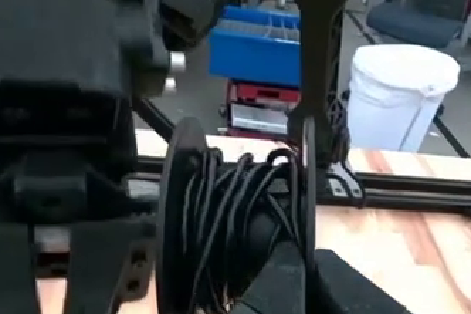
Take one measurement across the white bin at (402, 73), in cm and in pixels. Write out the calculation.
Real size ≈ 37.1 cm
Opposite edges: (350, 93), (440, 101)
Size in pixels = √((440 - 350)² + (101 - 93)²) = 90 px
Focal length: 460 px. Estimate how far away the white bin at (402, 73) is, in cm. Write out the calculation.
Depth = focal length · real size / size in pixels = 460 · 37.1 / 90 = 189.6 cm
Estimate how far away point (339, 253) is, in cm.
64.2
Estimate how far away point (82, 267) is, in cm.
14.9
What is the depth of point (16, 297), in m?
0.14
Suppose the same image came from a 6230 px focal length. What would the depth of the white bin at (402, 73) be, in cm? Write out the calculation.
Depth = focal length · real size / size in pixels = 6230 · 37.1 / 90 = 2568.1 cm
